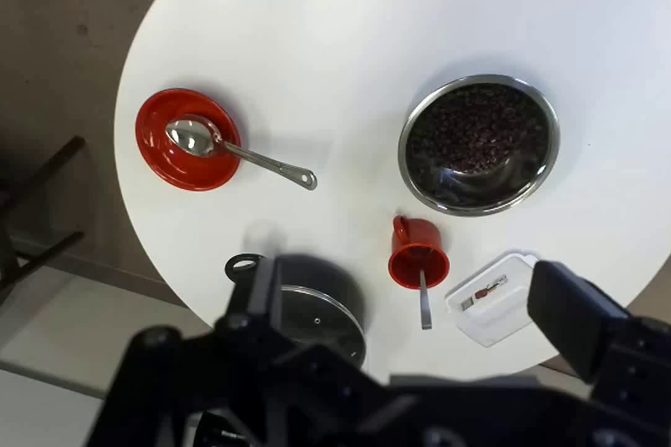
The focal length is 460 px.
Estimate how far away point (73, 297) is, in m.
2.017
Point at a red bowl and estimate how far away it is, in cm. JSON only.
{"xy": [194, 172], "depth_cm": 72.6}
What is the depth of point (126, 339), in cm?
190.7
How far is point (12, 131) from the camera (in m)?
1.698
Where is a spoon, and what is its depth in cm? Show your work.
Position in the image: (424, 289)
Opposite edges: (420, 269), (427, 329)
Size in the image = √((427 - 420)² + (329 - 269)²) = 60 px
Real size ≈ 9.8 cm
Distance = focal length · real size / size in the image = 460 · 9.8 / 60 = 75.1 cm
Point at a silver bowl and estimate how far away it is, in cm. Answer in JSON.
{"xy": [481, 193], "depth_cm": 66.8}
